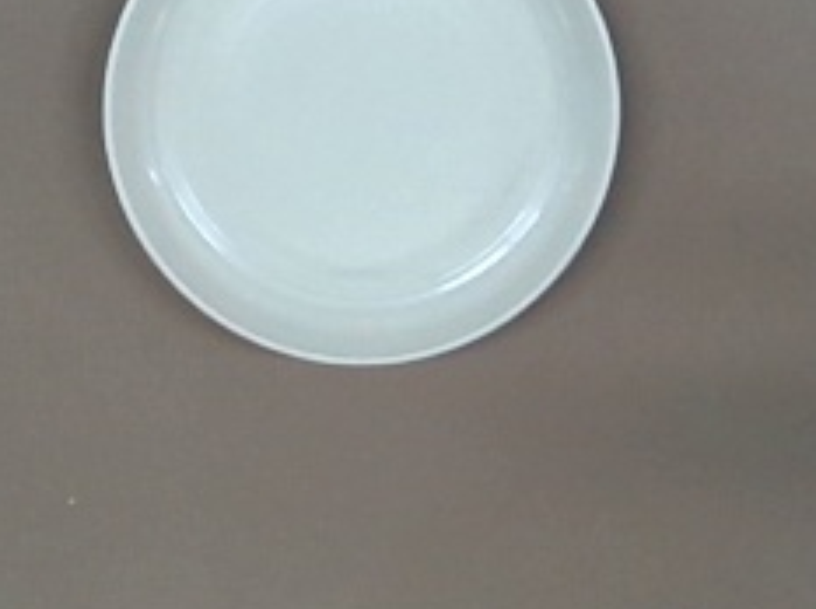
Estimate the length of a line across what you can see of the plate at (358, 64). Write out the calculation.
Physical size ≈ 19.7 cm
Opposite edges: (106, 110), (618, 110)
Apparent size = 618 - 106 = 512 px
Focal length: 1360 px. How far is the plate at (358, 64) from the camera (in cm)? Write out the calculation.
Distance = focal length * physical size / apparent size = 1360 * 19.7 / 512 = 52.3 cm
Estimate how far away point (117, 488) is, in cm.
57.9
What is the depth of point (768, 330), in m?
0.561
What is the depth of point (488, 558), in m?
0.583
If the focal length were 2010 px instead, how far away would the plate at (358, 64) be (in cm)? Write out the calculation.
Distance = focal length * physical size / apparent size = 2010 * 19.7 / 512 = 77.3 cm
